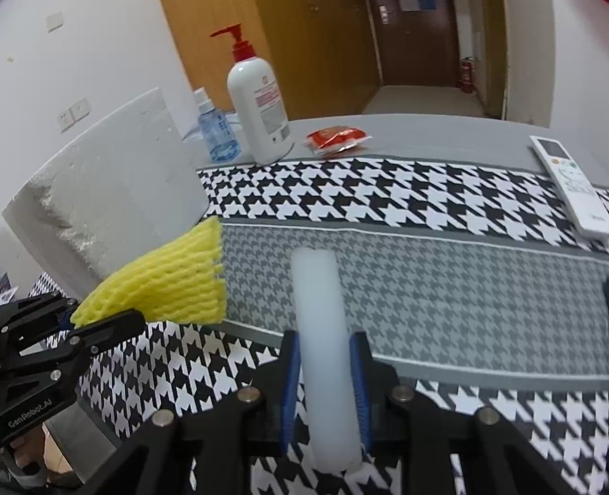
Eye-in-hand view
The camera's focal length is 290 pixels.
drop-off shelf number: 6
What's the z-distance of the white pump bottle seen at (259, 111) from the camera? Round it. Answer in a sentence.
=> From where the picture was taken, the white pump bottle seen at (259, 111) is about 33 centimetres away.
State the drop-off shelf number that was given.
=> The drop-off shelf number is 6.
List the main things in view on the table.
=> pump bottle, blue bottle, red packet, white remote, patterned cloth, yellow foam netting, white foam piece, white stick
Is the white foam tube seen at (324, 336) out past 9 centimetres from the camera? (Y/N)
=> Y
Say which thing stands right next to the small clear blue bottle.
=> The white bottle with the red pump stands right next to it.
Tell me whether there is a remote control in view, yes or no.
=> Yes, there is a white remote control in view.
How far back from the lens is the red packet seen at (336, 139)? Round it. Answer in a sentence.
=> The distance between the lens and the red packet seen at (336, 139) is 33 centimetres.
